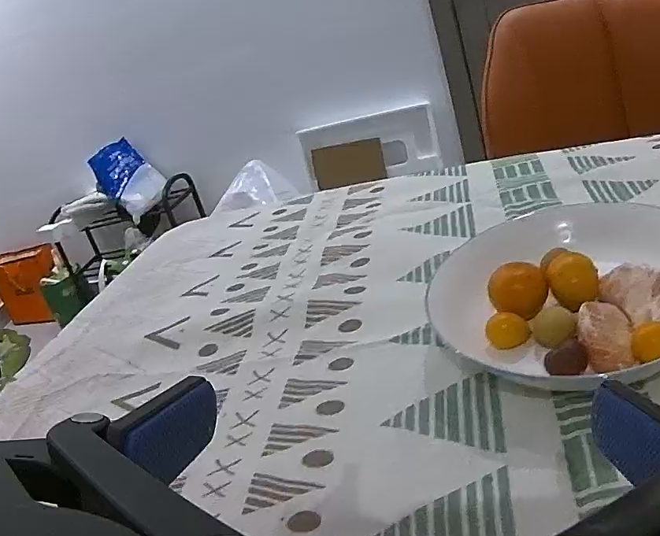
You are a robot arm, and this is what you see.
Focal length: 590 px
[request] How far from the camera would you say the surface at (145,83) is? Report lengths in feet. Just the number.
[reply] 6.6
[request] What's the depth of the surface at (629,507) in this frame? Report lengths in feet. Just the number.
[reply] 0.2
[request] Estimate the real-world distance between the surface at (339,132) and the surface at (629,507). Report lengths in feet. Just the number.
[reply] 6.3
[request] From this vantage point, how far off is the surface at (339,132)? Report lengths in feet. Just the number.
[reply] 6.3
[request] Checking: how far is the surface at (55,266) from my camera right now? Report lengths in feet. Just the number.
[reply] 7.8
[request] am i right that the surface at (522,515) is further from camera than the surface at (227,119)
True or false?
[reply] false
